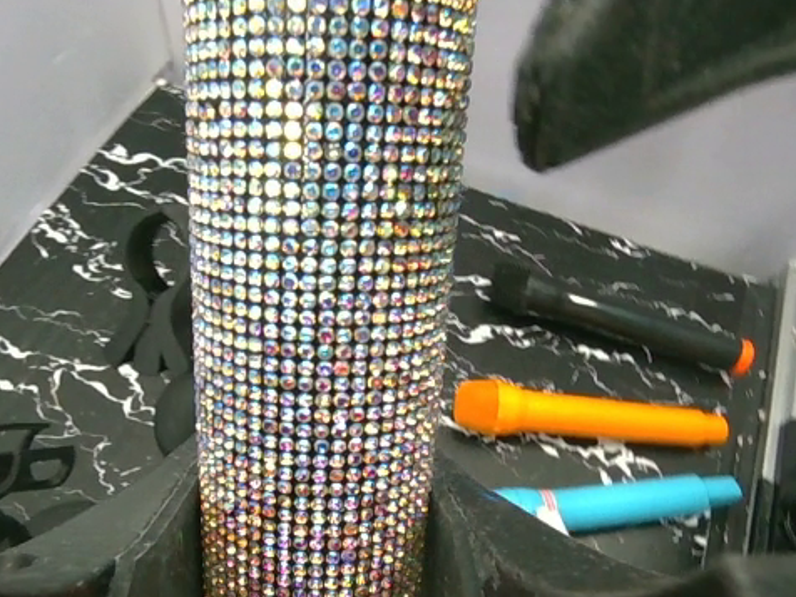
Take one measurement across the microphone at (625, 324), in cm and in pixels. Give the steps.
Actual size ≈ 24.4 cm
Endpoints: (492, 282), (750, 365)
Size in pixels = √((750 - 492)² + (365 - 282)²) = 271 px
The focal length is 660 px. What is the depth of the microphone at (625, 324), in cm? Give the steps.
Distance from the camera = focal length · actual size / size in pixels = 660 · 24.4 / 271 = 59.4 cm
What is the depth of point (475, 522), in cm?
9.3
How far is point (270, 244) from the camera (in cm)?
8.9
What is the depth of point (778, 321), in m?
0.652
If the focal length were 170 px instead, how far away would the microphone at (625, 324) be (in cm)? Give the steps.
Distance from the camera = focal length · actual size / size in pixels = 170 · 24.4 / 271 = 15.3 cm
